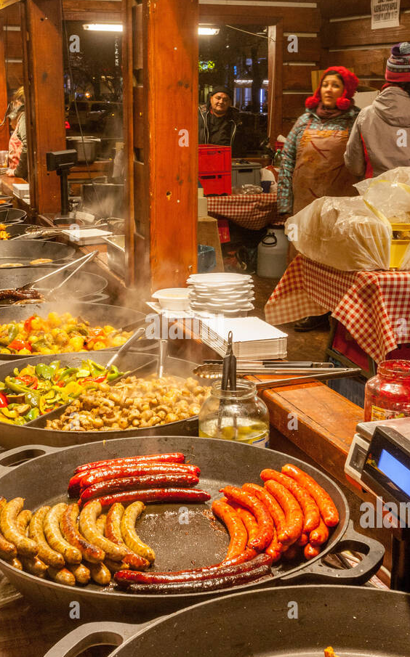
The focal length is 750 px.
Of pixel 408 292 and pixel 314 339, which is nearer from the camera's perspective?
pixel 408 292

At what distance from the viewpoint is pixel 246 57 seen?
13856 millimetres

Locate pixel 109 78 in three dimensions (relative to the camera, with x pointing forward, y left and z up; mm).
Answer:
(13424, 1688, 4397)

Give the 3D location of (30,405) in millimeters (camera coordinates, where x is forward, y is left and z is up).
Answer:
(2469, 576, -255)

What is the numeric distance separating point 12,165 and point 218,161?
2.51m

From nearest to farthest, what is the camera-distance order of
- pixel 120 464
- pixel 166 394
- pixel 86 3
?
pixel 120 464, pixel 166 394, pixel 86 3

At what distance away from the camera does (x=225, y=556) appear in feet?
5.48

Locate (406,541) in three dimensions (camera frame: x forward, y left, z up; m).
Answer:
(1.44, -0.39, -0.41)

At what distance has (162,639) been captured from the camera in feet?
4.24

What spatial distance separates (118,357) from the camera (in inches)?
111

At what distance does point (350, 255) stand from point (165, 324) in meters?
1.28

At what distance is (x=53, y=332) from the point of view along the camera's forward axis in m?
3.22

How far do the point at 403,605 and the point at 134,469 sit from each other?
0.76 metres

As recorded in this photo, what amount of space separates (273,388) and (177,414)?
1.57 ft

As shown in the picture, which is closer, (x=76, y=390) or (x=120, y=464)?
(x=120, y=464)

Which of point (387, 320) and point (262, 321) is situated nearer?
point (262, 321)

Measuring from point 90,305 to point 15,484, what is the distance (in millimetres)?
1831

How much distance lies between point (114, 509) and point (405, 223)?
2587 millimetres

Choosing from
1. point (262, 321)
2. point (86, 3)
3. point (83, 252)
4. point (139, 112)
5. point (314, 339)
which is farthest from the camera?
point (86, 3)

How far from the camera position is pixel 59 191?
682 cm

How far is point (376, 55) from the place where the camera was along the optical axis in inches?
362

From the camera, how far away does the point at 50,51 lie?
258 inches

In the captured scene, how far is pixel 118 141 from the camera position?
36.9 feet
